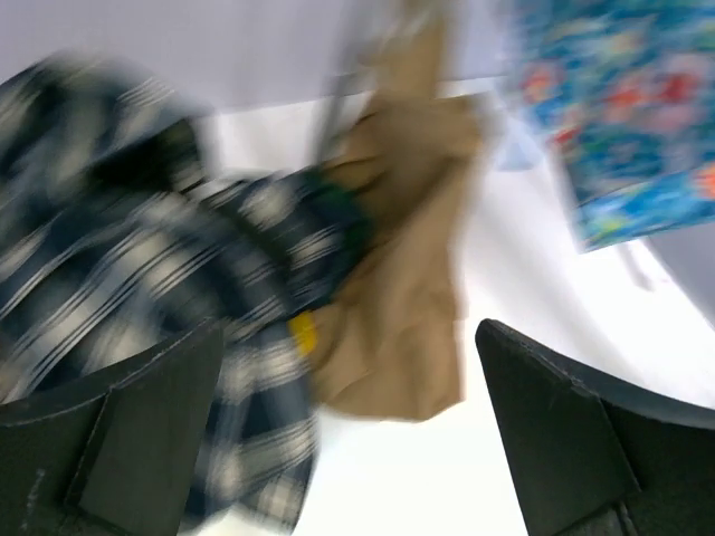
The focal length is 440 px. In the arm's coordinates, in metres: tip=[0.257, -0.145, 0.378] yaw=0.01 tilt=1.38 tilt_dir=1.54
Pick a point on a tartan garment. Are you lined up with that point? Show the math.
Tartan garment: at (117, 257)
Where the gripper would land if it went straight down: (287, 447)
Error right in the picture ≈ -0.156 m
Error up in the picture ≈ 0.125 m
Picture right, in the arm's axes = (cos(yaw), sin(yaw)) = (cos(0.01), sin(0.01)) = (1.000, 0.010)
Picture up, in the arm's axes = (-sin(yaw), cos(yaw)) = (-0.010, 1.000)
Move = error right * picture right + error up * picture up = -0.156 * (1.000, 0.010) + 0.125 * (-0.010, 1.000) = (-0.157, 0.123) m
Goal = tip + move = (0.257, -0.145) + (-0.157, 0.123) = (0.100, -0.022) m
Distance to move = sqrt((-0.157)^2 + 0.123^2) = 0.199 m
Lined up (within 0.02 m)? 0.199 >= 0.02, so no
